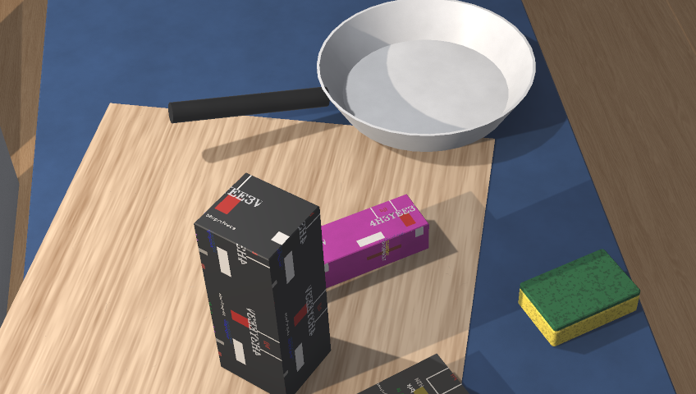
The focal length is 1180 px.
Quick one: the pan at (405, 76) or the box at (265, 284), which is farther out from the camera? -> pan
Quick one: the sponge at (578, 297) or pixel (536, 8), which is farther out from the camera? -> pixel (536, 8)
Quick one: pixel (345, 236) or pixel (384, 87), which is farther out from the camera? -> pixel (384, 87)
